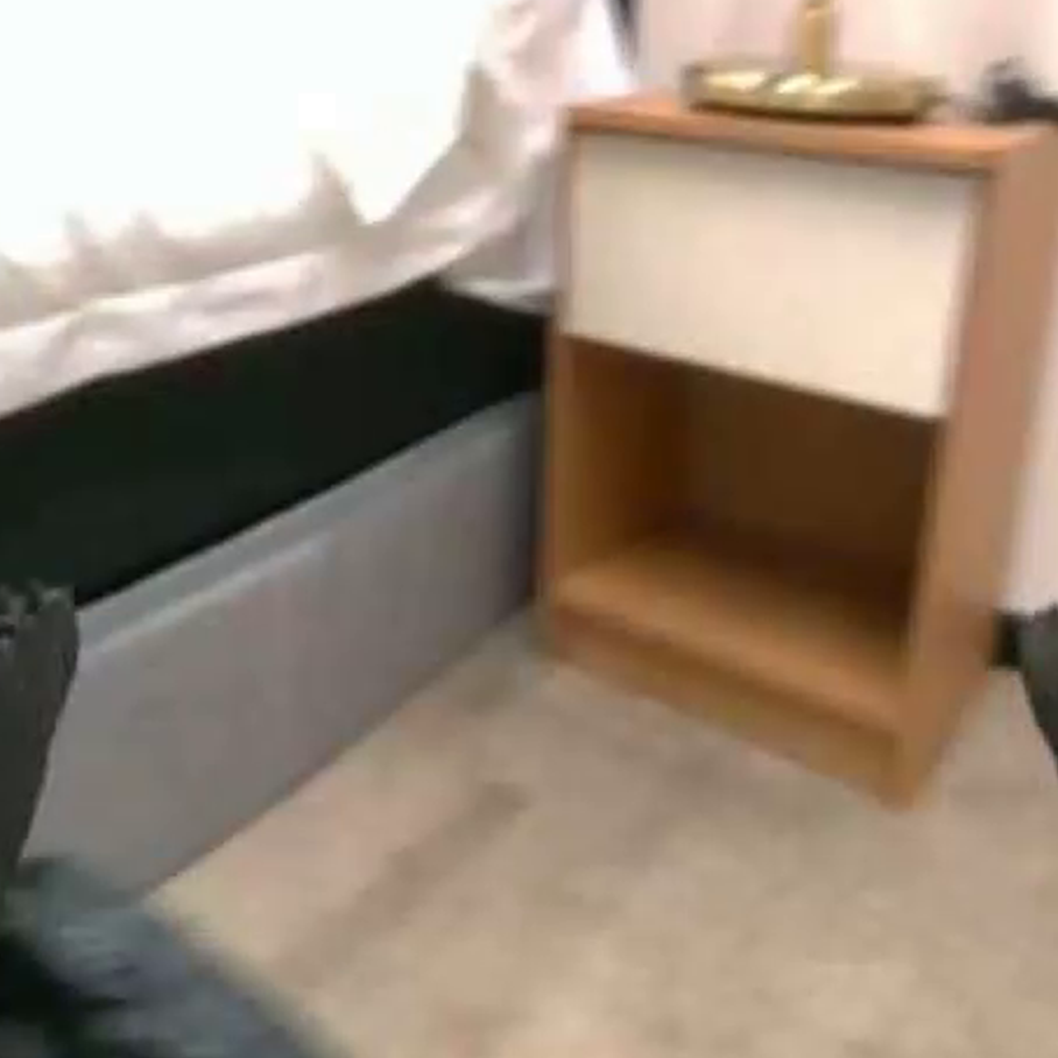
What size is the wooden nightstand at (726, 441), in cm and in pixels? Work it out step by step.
True size ≈ 47.7 cm
Edges: (546, 427), (1024, 466)
Size in the image = √((1024 − 546)² + (466 − 427)²) = 480 px
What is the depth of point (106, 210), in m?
0.742
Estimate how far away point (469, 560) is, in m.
1.201
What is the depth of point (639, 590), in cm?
122.3
